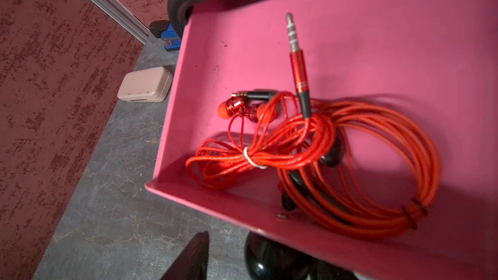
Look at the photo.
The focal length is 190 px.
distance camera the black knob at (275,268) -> 7.6 centimetres
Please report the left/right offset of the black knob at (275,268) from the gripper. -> Right 0.8 centimetres
